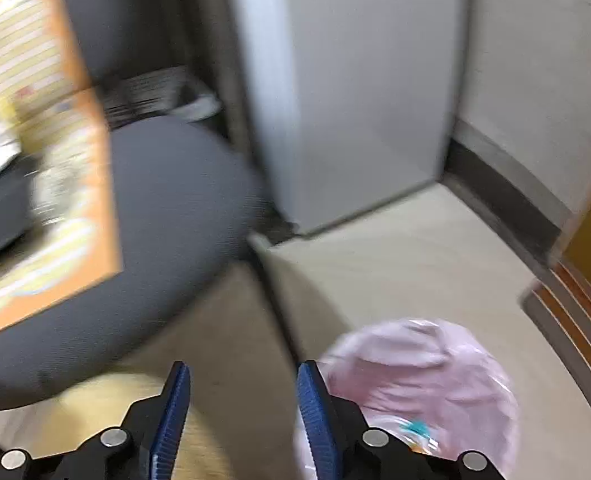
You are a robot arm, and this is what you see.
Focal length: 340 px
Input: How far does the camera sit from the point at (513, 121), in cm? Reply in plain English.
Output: In this image, the depth of the point at (513, 121) is roughly 75.6 centimetres.
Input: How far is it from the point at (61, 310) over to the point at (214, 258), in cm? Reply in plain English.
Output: The distance separating the point at (61, 310) and the point at (214, 258) is roughly 12.7 centimetres.
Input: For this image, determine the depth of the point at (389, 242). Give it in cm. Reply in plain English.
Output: Looking through the camera, the point at (389, 242) is about 87.7 centimetres away.
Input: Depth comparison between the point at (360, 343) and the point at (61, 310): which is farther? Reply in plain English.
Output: In this photo, of the point at (360, 343) and the point at (61, 310), the more distant one is the point at (360, 343).
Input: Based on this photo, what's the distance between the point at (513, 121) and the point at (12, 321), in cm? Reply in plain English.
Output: The point at (12, 321) lies at a distance from the point at (513, 121) of about 106.8 centimetres.
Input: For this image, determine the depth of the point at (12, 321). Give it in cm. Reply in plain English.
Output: The camera sees the point at (12, 321) at a depth of 20.3 centimetres.
